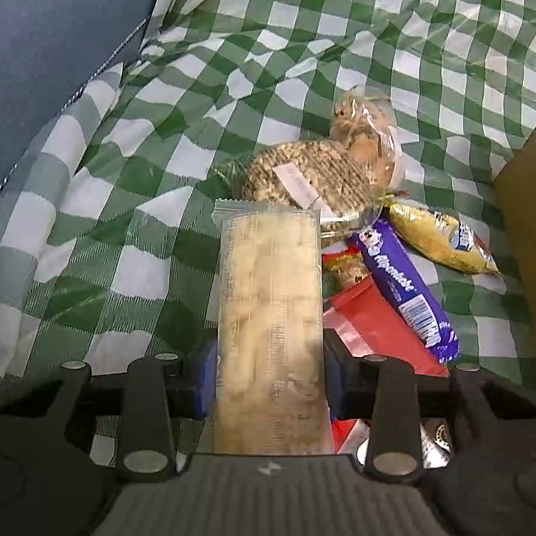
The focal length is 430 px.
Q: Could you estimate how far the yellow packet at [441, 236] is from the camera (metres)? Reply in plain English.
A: I'd say 0.295 m.
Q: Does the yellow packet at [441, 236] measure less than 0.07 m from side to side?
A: Yes
